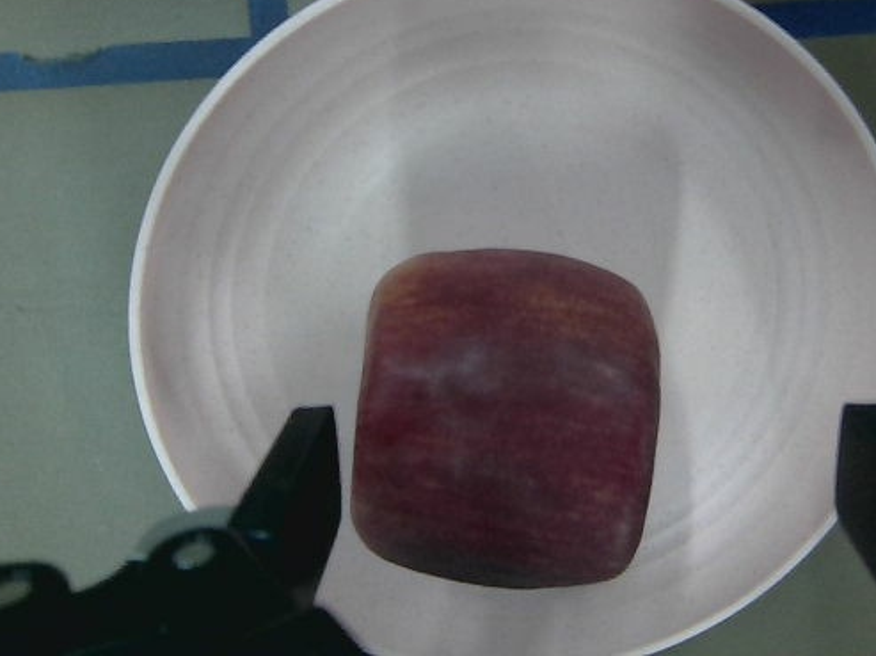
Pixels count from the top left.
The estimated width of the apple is 59 millimeters.
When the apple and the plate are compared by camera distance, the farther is the plate.
